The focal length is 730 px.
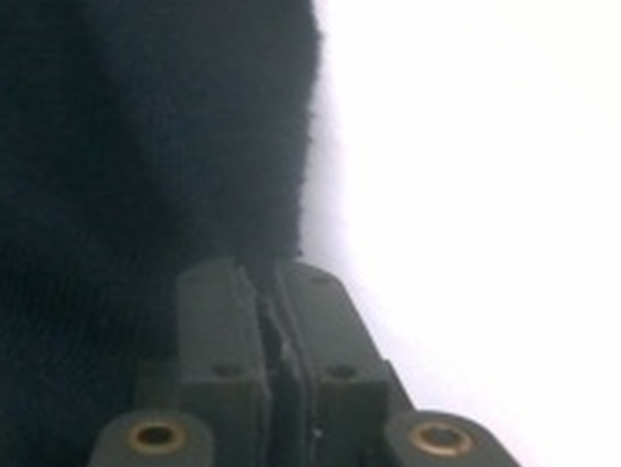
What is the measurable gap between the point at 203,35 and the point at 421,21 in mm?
60

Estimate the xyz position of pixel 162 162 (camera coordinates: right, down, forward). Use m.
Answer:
(-0.033, -0.015, 0.158)

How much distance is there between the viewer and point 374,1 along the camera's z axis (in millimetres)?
201

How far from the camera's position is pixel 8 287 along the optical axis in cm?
14.7

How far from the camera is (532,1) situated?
0.21 m

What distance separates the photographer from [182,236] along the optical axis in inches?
6.06

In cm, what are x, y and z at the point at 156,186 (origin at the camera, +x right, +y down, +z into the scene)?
(-3.4, -1.0, 15.7)

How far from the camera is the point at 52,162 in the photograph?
16.2cm

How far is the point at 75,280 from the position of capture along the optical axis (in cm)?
14.8

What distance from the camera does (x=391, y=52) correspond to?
19.3 centimetres

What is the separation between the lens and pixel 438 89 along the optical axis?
188 mm

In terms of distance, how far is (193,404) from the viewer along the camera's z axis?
7.7cm

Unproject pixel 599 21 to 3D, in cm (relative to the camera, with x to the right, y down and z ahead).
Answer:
(7.3, -5.4, 20.6)

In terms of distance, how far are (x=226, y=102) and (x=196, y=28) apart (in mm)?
20
